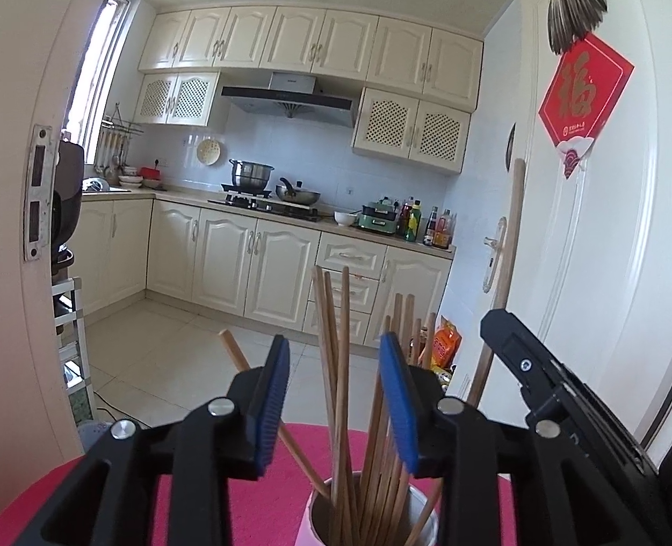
Q1. Give an estimate of the distance between the point at [120, 131] and the point at [536, 113]. (in m) Roughly is fine.
A1. About 2.8 meters, straight-line.

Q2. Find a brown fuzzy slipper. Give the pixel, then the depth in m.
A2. I can't tell, because I don't see any brown fuzzy slipper.

Q3. For the point at [384, 294] and the point at [94, 362], whose distance to the camera is larger?
A3. The point at [384, 294] is more distant.

